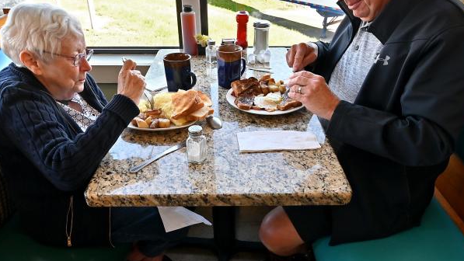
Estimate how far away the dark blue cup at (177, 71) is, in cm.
130.2
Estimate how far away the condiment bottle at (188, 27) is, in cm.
177.9
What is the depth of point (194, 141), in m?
0.945
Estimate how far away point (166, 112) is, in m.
1.134
